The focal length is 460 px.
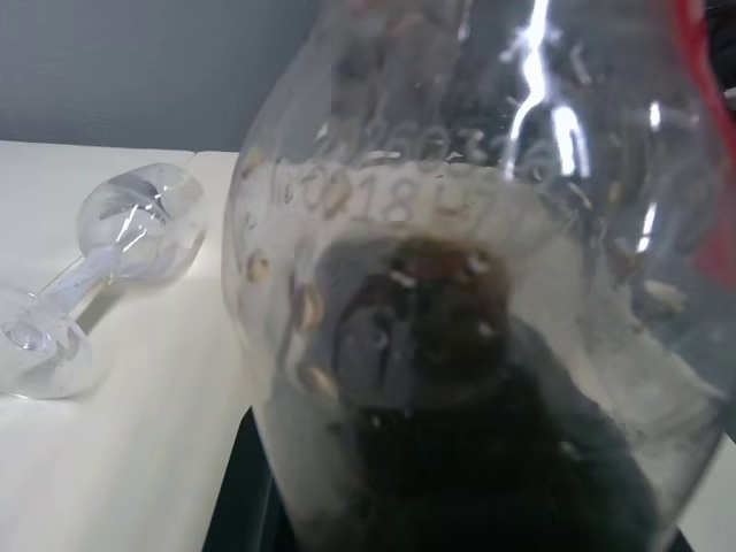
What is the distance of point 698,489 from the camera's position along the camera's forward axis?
0.20m

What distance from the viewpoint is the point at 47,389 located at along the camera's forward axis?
22.1 centimetres

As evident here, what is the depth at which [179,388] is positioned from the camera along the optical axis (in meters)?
0.23

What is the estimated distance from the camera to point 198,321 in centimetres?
27.4

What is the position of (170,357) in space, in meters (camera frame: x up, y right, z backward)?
(-0.043, -0.108, -0.247)

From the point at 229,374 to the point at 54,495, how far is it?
0.289 ft

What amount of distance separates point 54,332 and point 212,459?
11.8 centimetres

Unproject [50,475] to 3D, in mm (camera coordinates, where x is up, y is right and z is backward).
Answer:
(-81, -131, -185)

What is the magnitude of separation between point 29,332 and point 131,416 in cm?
7.8

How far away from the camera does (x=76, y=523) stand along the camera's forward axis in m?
0.17

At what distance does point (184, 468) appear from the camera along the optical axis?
0.19m

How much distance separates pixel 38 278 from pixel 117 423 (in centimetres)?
14.8

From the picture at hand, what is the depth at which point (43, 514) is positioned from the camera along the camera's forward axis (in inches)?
6.75

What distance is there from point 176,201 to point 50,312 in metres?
0.11

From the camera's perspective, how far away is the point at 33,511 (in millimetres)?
172

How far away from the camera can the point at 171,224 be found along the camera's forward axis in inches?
12.30

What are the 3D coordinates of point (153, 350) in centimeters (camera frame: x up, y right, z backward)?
(-3.9, -11.9, -25.0)

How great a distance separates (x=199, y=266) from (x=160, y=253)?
27mm
